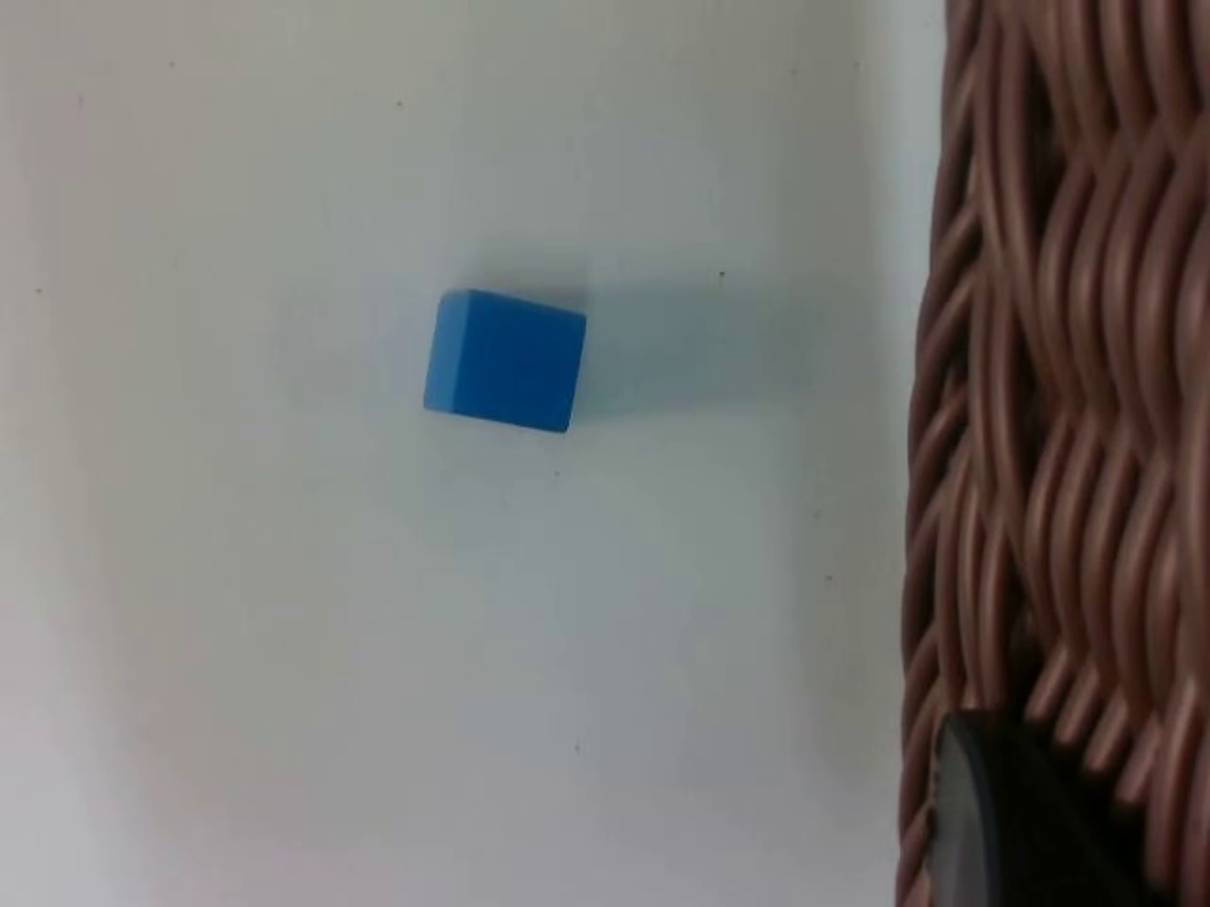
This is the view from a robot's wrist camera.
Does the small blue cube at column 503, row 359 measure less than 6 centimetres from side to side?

yes

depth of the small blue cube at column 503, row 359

The small blue cube at column 503, row 359 has a depth from the camera of 26.7 centimetres.

